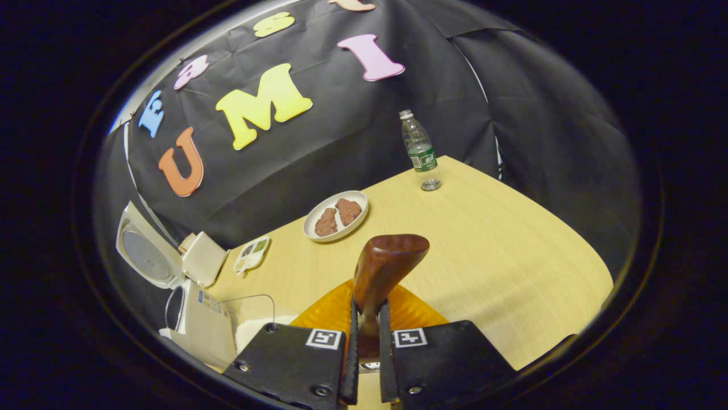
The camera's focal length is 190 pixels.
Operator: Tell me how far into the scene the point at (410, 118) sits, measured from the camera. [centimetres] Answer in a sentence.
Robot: The camera is separated from the point at (410, 118) by 34.5 cm.
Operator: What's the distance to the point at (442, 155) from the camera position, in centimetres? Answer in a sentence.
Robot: In this image, the depth of the point at (442, 155) is roughly 67.6 cm.
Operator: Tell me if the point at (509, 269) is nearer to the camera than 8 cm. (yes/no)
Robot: No.
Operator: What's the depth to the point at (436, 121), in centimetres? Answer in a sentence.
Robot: The z-distance from the camera to the point at (436, 121) is 60.7 cm.
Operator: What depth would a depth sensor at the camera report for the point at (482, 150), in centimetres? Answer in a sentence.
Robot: Along the camera's viewing axis, the point at (482, 150) is 68.1 cm out.
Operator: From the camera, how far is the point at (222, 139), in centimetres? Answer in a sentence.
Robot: The estimated depth of the point at (222, 139) from the camera is 51.9 cm.
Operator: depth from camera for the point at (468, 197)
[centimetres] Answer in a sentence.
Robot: The point at (468, 197) sits 35.0 cm from the camera.
